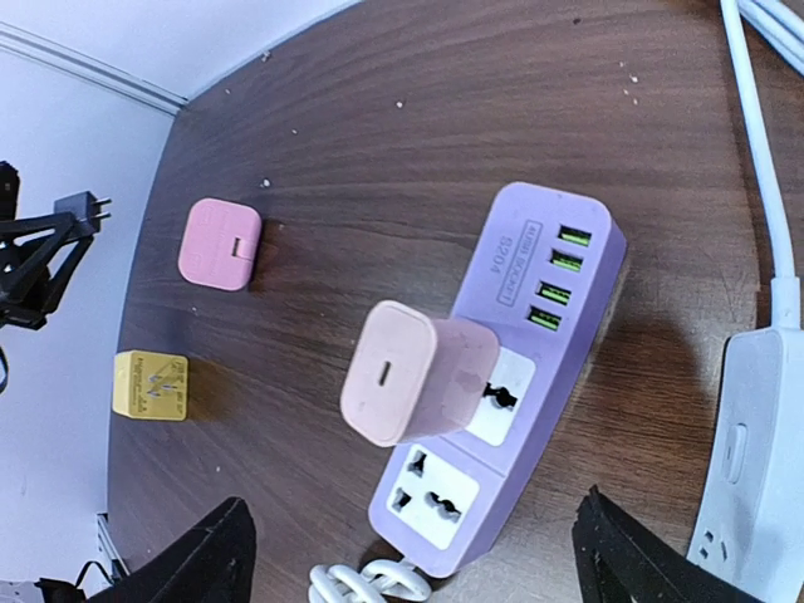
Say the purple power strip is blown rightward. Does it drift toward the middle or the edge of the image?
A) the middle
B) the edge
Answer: B) the edge
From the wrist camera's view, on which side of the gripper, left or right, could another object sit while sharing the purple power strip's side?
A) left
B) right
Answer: B) right
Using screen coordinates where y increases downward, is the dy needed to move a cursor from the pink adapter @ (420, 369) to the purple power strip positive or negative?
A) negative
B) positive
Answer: A) negative
